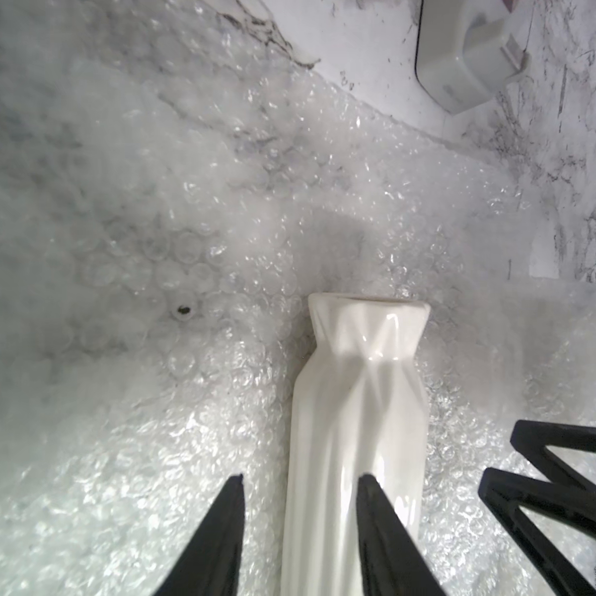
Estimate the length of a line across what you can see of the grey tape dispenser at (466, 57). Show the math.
True size ≈ 5.9 cm
Opposite edges: (416, 57), (529, 57)
Size in the image = 529 - 416 = 113 px
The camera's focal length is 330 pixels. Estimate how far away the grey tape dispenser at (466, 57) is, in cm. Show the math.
Depth = focal length × true size / size in the image = 330 × 5.9 / 113 = 17.2 cm
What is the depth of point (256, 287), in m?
0.143
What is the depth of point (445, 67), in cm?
17.6
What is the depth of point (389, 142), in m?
0.181
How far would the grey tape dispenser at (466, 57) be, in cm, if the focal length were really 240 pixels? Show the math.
Depth = focal length × true size / size in the image = 240 × 5.9 / 113 = 12.5 cm
